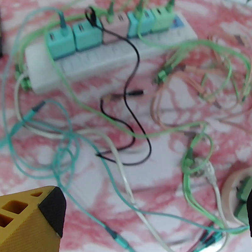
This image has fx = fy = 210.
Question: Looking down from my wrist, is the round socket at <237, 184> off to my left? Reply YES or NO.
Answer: NO.

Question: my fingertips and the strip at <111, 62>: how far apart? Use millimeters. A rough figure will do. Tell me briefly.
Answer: It's 253 millimeters.

